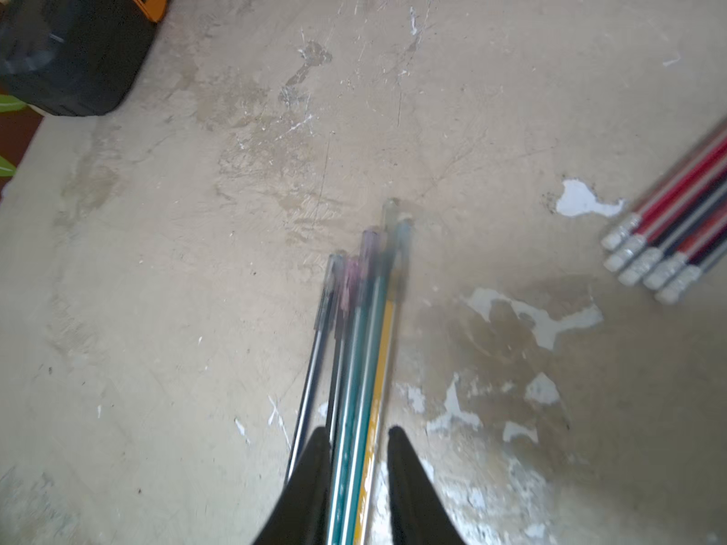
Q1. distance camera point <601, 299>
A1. ~15.8 centimeters.

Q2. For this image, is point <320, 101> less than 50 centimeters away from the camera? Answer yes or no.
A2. Yes.

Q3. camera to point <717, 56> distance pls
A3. ~16.9 centimeters.

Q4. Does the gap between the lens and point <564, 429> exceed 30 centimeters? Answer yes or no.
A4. No.

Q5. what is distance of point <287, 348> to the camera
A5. ~20.1 centimeters.

